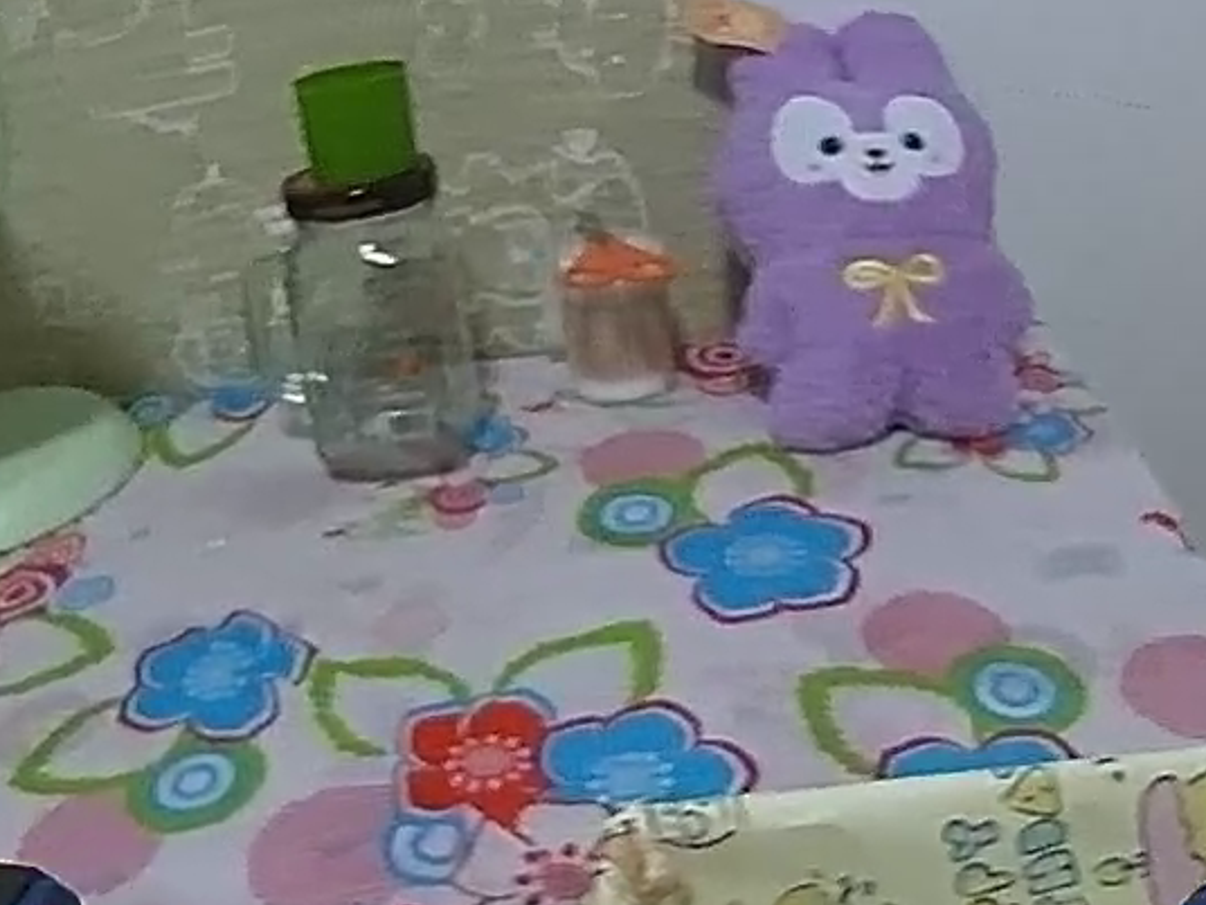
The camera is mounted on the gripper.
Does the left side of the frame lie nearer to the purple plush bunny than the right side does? No.
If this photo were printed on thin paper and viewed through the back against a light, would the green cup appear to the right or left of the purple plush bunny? Right.
